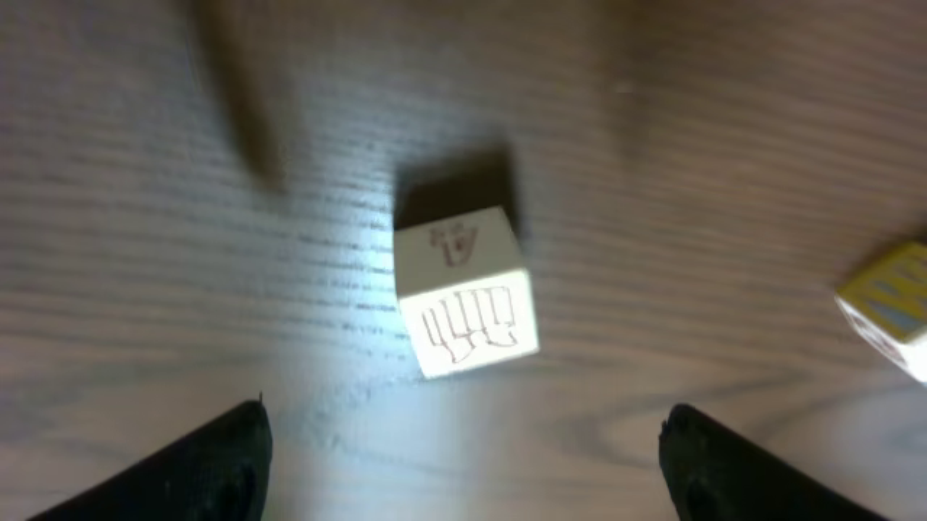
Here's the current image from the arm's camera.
(1) How wide does the block @ <461, 274> measure? Reply in plain English.
Solution: I'd put it at 3.2 centimeters.
(2) distance from camera to the block @ <461, 274>? Reply in plain English.
Solution: I'd estimate 11.2 centimeters.
